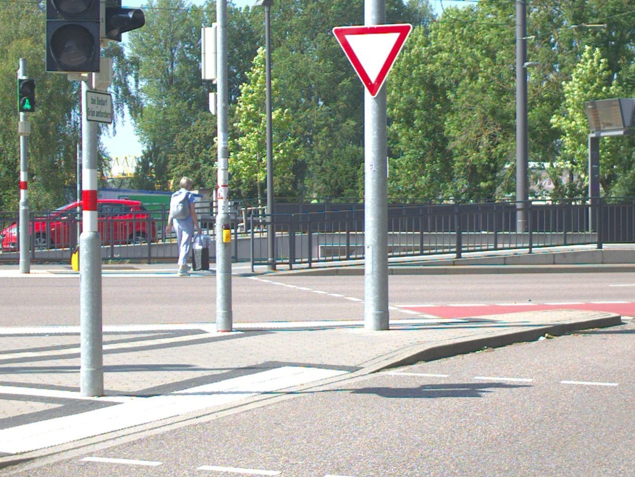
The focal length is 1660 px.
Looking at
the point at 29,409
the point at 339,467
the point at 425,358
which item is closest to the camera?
the point at 339,467

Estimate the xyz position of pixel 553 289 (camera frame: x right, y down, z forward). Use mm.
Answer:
(3436, 742, 24179)

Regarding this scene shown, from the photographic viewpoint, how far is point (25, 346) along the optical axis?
15.8m

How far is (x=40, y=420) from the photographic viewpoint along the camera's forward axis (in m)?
11.1

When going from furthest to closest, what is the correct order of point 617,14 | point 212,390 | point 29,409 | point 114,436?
point 617,14
point 212,390
point 29,409
point 114,436

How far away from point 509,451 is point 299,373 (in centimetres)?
397

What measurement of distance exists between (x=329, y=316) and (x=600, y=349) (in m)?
4.11

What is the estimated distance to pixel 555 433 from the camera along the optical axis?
10.8 m

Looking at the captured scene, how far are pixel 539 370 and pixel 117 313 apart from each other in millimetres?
6648

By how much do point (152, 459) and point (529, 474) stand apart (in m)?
2.14

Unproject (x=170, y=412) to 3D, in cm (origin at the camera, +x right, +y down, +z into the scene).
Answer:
(-102, 120, 1152)

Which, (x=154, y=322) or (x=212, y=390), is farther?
(x=154, y=322)

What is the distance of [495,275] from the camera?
28090 mm

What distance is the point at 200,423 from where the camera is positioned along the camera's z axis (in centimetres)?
1107

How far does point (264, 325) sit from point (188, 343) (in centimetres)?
179

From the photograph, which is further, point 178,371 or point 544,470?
point 178,371

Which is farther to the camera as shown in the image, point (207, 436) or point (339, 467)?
point (207, 436)

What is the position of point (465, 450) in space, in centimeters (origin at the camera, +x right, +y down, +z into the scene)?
(89, 126, 997)

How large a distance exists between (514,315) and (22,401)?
8527 millimetres

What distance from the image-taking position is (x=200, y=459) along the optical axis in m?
9.62

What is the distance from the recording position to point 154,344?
15996mm

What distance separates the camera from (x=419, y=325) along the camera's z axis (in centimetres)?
1763

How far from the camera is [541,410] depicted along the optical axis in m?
11.8
